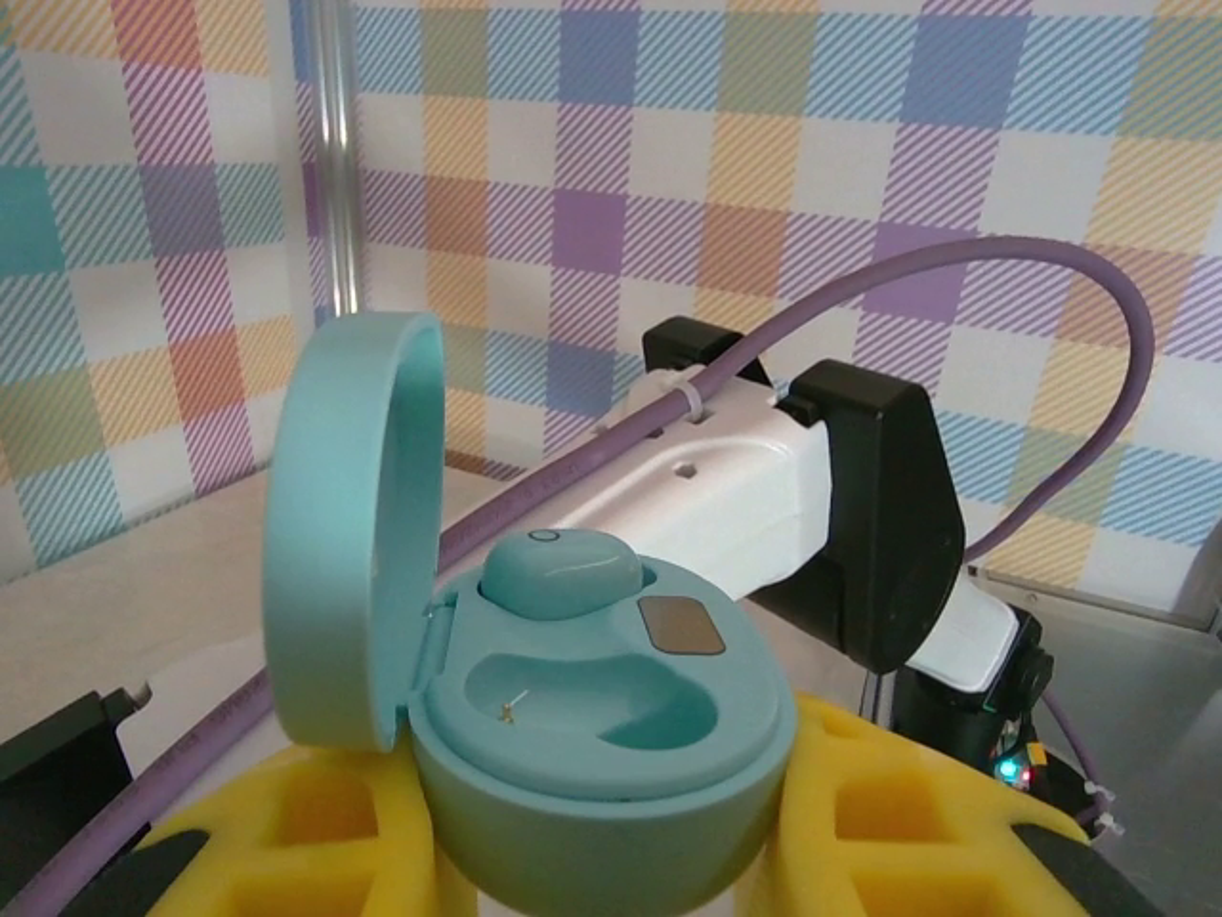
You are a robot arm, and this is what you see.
**Question:** Which edge of the photo, left or right, is the lid at <358, 457> nearer to?
**Answer:** Left

**Question:** If this photo were rotated 90 degrees counterclockwise, would the lid at <358, 457> be below or above the earbud at <545, 574>?
**Answer:** Below

**Question:** Would the earbud at <545, 574> need a longer hook than the lid at <358, 457> to pull it in to the camera?
**Answer:** Yes

